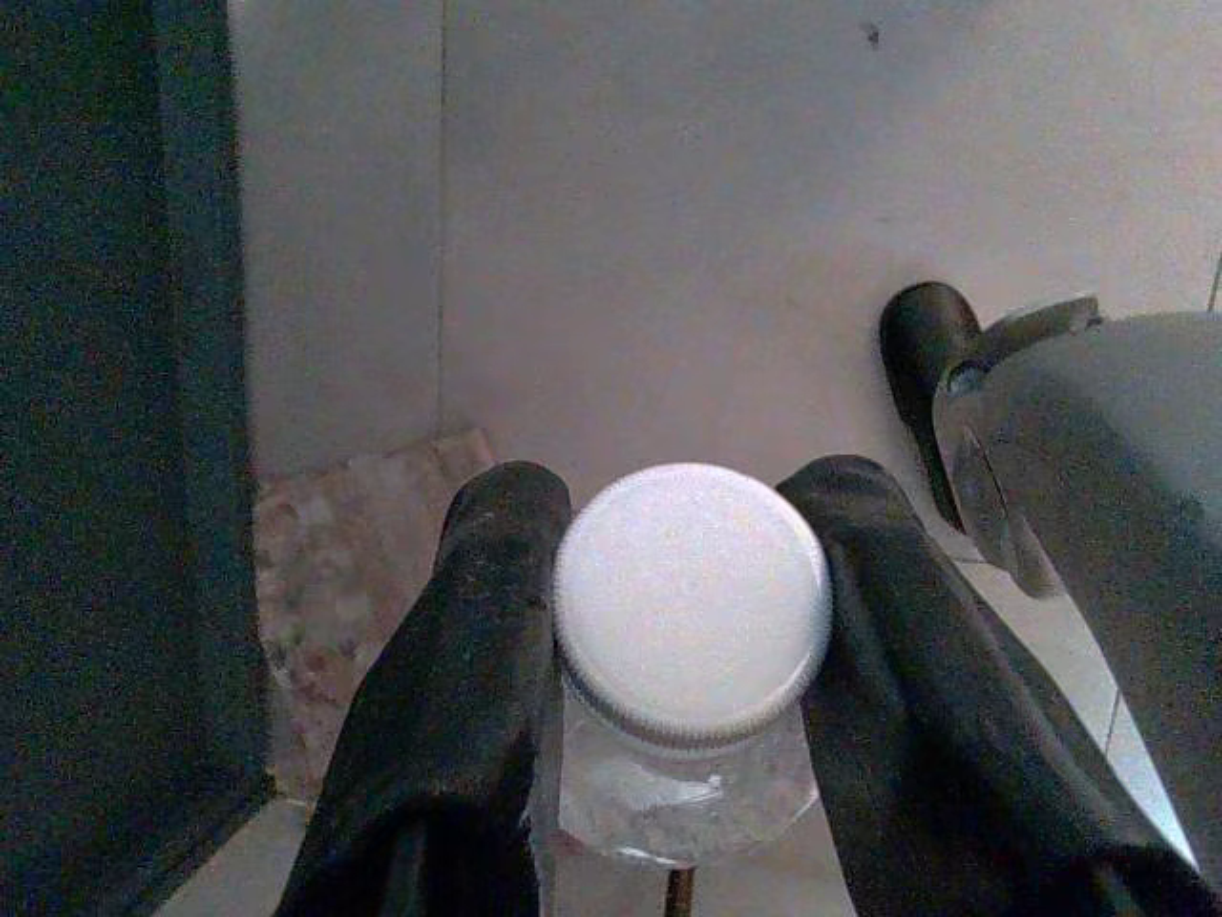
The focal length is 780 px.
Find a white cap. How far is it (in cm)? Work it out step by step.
Pixel: (694, 591)
Edge pixels: (693, 465), (693, 747)
Size in pixels = 747 − 465 = 282 px
True size ≈ 2.7 cm
Distance from the camera = focal length × true size ÷ size in pixels = 780 × 2.7 ÷ 282 = 7.5 cm
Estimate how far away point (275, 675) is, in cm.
83.9
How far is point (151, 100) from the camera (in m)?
0.670
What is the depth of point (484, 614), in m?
0.069
